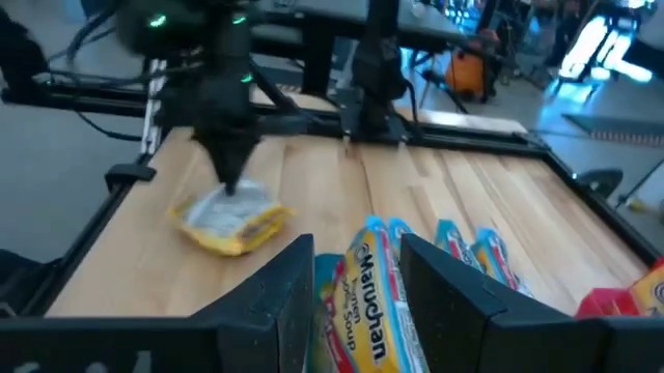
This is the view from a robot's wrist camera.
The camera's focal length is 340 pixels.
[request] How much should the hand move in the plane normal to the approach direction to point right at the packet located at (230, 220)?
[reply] Go 12.4 centimetres to the left and 11.4 centimetres down.
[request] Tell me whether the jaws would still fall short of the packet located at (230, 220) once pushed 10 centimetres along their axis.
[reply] yep
